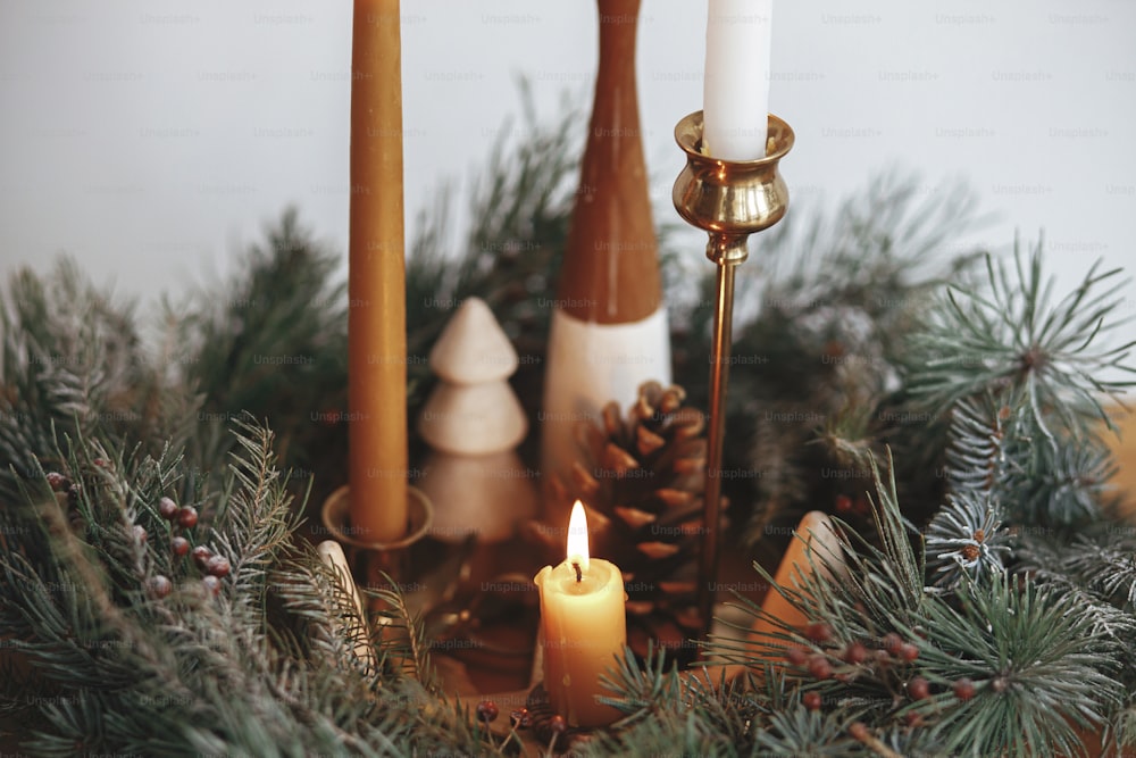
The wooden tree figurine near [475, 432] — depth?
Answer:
about 24.0 inches
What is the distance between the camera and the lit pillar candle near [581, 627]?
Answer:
about 19.5 inches
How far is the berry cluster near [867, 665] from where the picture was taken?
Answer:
about 18.9 inches
